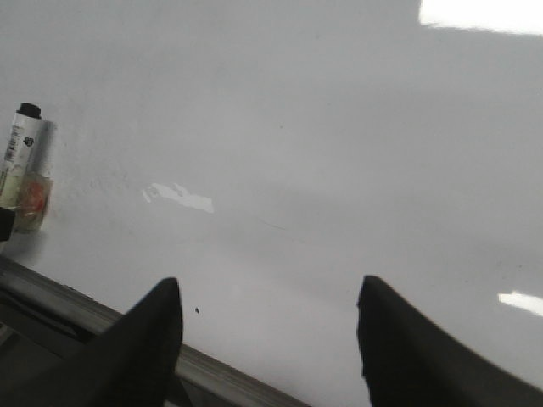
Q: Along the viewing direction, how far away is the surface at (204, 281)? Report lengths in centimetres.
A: 26.3 cm
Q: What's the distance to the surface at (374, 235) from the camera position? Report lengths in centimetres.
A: 22.6 cm
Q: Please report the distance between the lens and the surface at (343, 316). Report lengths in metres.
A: 0.232 m
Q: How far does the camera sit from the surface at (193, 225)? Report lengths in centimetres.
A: 26.6 cm
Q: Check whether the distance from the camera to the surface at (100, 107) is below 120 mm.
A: nope
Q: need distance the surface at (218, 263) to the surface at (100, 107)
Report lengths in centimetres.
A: 14.0 cm
